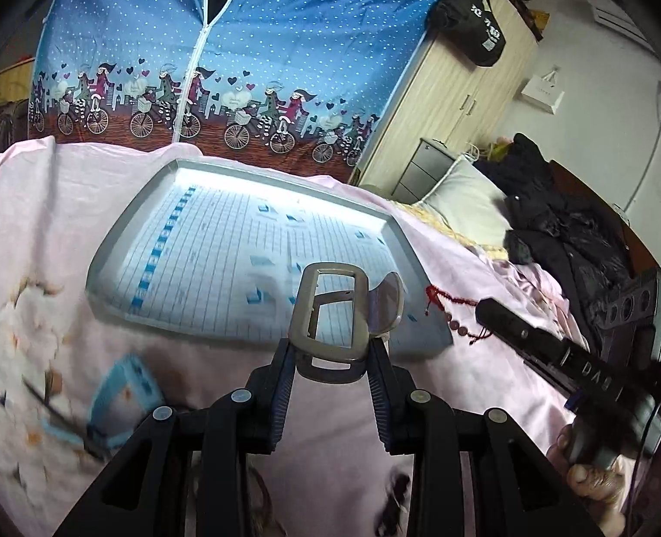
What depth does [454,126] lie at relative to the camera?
1123 millimetres

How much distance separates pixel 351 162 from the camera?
3.697 feet

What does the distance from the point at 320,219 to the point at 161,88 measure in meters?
0.777

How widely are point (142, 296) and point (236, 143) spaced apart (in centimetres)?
82.9

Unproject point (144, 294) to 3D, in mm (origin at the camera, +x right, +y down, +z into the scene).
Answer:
(-162, 21, 190)

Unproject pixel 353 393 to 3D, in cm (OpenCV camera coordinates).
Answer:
(1.9, 10.4, 20.6)

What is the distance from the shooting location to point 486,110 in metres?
1.088

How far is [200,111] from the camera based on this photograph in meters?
0.708

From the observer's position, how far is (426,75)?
2.965 ft

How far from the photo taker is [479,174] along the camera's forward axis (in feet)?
2.708

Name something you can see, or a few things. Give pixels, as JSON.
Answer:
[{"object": "silver metal buckle", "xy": [328, 321]}, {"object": "pink bedspread", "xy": [46, 210]}]

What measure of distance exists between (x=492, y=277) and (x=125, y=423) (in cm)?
58.7

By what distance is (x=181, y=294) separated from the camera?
207 millimetres

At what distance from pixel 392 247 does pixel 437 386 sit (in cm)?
22.4

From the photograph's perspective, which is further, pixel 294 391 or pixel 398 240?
pixel 398 240

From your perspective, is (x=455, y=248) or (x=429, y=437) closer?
(x=429, y=437)

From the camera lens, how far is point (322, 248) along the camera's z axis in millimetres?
335

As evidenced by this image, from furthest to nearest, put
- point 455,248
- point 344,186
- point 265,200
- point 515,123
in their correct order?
1. point 515,123
2. point 344,186
3. point 455,248
4. point 265,200
